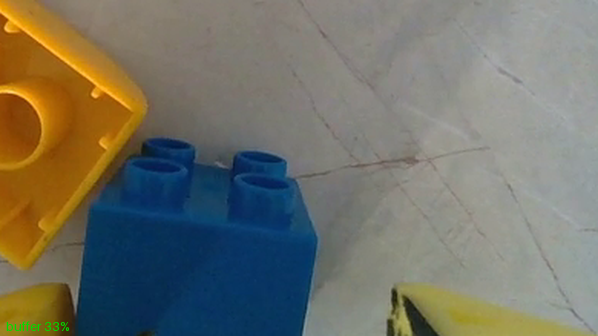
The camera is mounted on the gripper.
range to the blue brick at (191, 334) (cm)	8.1
